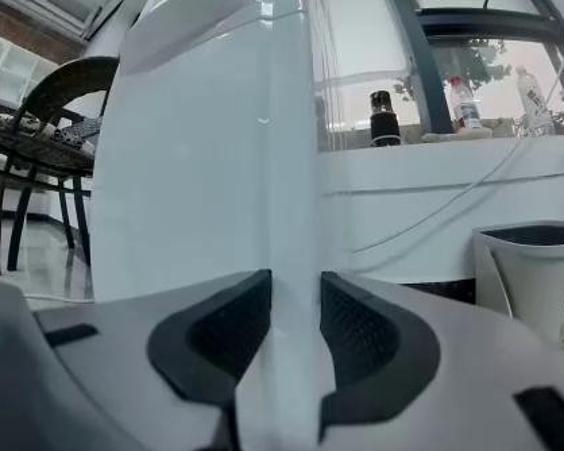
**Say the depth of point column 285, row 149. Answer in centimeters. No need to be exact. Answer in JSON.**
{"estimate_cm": 11}

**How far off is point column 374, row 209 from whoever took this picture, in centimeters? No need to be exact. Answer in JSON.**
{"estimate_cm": 39}

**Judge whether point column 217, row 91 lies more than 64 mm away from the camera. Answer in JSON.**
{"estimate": true}

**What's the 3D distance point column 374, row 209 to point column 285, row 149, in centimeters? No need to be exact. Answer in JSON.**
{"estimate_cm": 34}

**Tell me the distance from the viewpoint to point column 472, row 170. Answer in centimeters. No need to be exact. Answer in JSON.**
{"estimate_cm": 30}

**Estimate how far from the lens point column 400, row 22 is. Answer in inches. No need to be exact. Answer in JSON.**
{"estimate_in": 19}

